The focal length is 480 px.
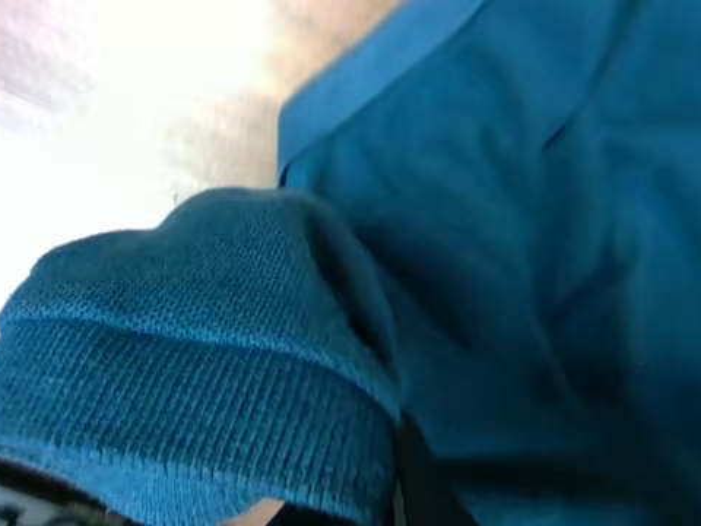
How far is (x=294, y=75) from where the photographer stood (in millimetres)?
300

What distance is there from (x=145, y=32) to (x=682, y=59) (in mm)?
339

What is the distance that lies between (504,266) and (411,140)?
4.37 inches

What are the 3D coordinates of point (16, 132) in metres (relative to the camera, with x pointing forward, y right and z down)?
(0.316, -0.214, -0.084)

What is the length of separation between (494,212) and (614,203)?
8.5 cm

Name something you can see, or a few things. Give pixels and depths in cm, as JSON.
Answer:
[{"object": "garment", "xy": [612, 265], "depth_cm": 33.2}]

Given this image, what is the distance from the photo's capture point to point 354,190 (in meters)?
0.326

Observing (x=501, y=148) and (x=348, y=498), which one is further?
(x=501, y=148)

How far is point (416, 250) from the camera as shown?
0.336 metres

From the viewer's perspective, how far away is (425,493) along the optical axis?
0.061 m

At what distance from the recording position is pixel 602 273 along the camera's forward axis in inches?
13.16

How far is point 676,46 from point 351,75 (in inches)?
8.26

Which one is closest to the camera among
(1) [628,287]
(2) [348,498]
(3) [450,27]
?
(2) [348,498]

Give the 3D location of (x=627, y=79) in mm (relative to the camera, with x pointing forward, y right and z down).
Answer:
(299, 182, -121)

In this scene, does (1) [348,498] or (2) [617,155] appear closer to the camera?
(1) [348,498]

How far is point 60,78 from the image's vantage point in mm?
304

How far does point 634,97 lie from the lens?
0.305 metres

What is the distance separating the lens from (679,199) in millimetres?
318
